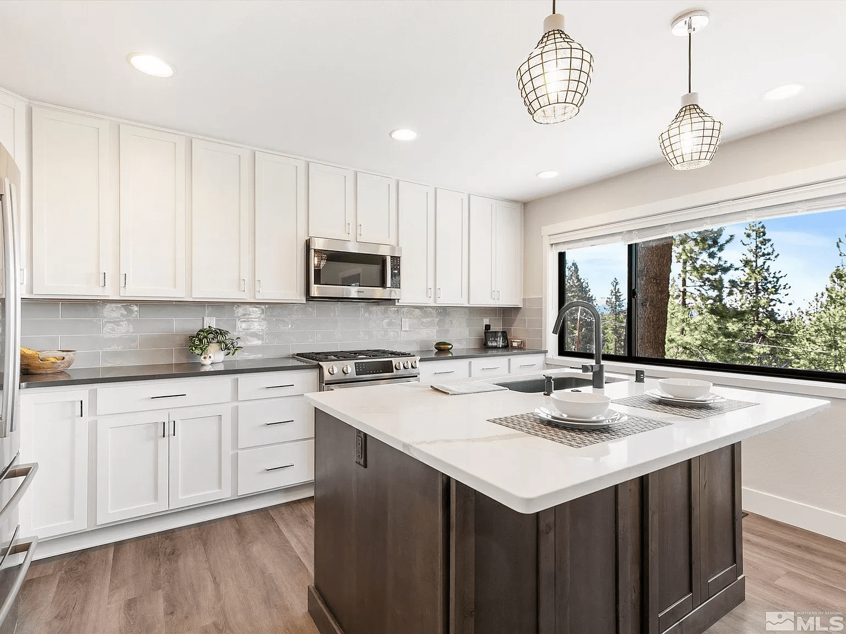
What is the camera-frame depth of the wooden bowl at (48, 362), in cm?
242.6
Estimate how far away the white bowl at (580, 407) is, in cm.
132.3
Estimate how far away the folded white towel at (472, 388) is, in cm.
193.8
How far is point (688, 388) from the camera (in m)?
1.688
